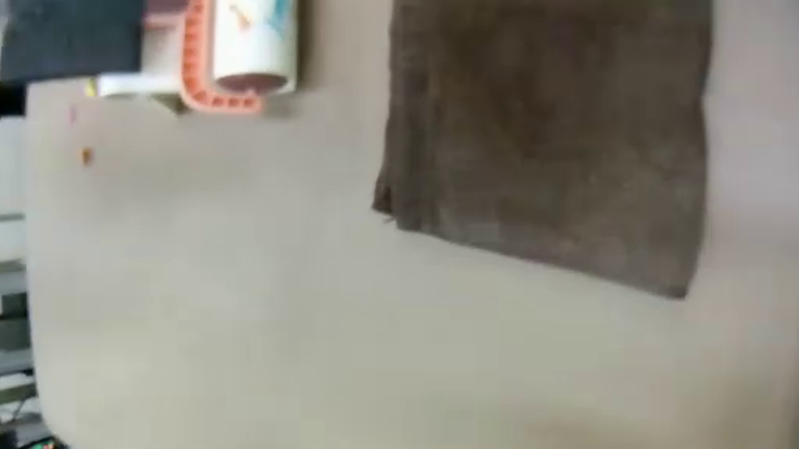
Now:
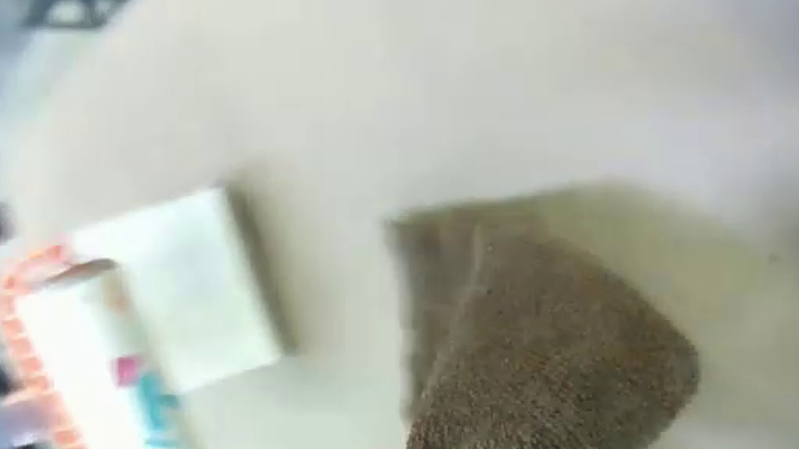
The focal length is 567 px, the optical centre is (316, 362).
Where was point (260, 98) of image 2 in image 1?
out of view
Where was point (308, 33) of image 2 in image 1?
out of view
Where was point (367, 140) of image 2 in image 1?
out of view
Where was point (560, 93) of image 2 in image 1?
out of view
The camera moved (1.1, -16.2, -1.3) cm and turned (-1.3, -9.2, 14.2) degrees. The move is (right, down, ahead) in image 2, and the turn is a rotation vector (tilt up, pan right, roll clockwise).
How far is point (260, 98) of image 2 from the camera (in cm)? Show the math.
Same point in image 1: out of view, so can't triangulate
Depth ~ 25.9 cm
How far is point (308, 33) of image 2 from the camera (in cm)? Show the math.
Same point in image 1: out of view, so can't triangulate
Depth ~ 22.2 cm
